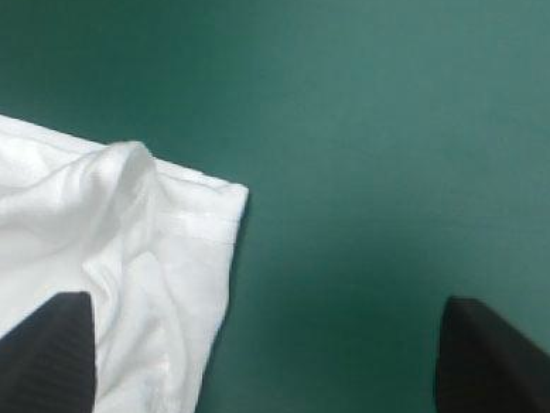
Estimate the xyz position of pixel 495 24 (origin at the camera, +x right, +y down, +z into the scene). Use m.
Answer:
(0.069, -0.057, 0.220)

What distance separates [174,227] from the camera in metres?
0.229

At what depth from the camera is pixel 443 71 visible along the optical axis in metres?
0.222

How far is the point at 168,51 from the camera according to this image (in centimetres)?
23.5

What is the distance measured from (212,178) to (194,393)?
69mm

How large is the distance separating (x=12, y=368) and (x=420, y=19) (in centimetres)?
17.4

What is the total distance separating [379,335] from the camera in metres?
0.222

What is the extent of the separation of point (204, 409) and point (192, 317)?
2.9 centimetres

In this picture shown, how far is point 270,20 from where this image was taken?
23.1cm

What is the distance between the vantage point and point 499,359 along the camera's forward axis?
0.098m

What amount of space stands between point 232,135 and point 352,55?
0.047 metres

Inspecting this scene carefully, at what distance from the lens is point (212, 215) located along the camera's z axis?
0.227 meters

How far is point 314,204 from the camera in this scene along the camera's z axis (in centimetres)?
22.6

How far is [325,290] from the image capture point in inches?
8.85

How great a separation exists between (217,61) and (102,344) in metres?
0.100

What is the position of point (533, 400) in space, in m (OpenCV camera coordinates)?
(0.031, 0.024, 0.088)

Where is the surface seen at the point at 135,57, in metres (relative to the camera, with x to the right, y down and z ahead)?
(-0.048, -0.051, 0.237)

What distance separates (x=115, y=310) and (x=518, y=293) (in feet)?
0.409
